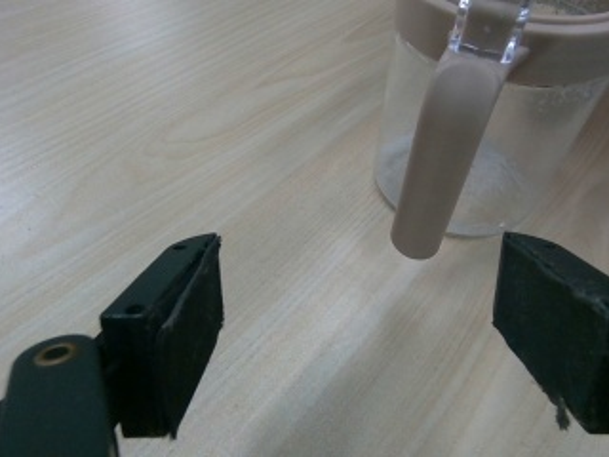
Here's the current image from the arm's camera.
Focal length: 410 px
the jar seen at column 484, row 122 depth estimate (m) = 0.108
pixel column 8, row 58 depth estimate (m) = 0.291
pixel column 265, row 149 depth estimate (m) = 0.225
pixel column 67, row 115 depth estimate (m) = 0.248
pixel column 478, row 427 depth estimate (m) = 0.132
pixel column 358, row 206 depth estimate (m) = 0.197
